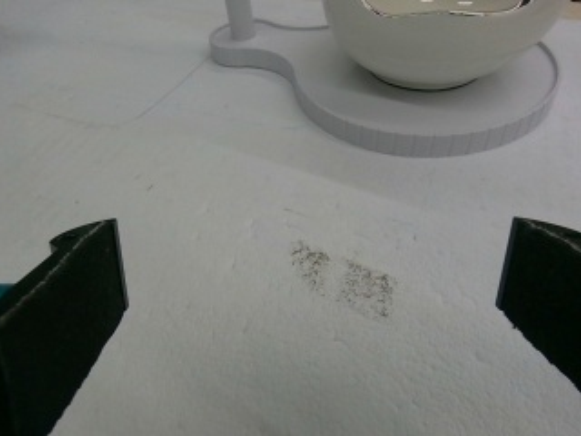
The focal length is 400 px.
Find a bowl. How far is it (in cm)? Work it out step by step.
Pixel: (431, 44)
Opposite edges: (338, 45), (534, 45)
Span in pixels = 534 - 338 = 196 px
True span ≈ 10.3 cm
Distance = focal length * true span / span in pixels = 400 * 10.3 / 196 = 21.0 cm
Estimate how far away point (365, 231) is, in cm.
19.0
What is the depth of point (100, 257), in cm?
8.3
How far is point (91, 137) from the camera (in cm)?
27.4
